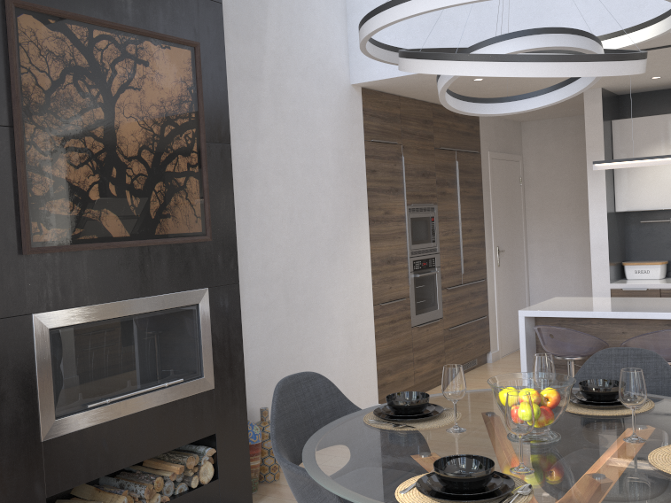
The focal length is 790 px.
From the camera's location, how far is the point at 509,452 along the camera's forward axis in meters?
2.37

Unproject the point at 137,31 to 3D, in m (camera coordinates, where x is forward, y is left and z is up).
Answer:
(3.59, 0.90, 1.00)

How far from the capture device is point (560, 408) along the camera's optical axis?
2416mm

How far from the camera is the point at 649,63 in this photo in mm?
5515

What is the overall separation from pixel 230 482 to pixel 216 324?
82 cm

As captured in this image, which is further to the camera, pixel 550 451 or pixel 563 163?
pixel 563 163

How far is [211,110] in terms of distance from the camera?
13.2 feet

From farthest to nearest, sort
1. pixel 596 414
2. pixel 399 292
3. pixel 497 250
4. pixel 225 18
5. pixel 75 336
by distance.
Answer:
pixel 497 250 > pixel 399 292 > pixel 225 18 > pixel 75 336 > pixel 596 414

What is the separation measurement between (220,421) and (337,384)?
1606 mm

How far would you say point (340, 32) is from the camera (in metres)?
5.67

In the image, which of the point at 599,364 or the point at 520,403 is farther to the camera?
the point at 599,364

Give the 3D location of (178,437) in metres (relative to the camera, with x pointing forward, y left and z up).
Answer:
(3.77, 0.75, -0.89)

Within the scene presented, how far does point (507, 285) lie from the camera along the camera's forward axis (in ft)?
27.1

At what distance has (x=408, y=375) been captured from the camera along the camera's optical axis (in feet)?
20.9

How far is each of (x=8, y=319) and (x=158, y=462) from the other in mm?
1187

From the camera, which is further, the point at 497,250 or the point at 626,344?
the point at 497,250

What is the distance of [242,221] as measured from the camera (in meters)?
4.70

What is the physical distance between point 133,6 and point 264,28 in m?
1.43

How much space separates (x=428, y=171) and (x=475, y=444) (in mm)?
4528

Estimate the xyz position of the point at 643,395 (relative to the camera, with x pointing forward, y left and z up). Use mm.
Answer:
(2373, -936, -438)

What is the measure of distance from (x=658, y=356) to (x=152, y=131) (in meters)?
2.44

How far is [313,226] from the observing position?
5.32 meters

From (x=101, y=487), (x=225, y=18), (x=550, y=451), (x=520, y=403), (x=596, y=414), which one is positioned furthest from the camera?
(x=225, y=18)
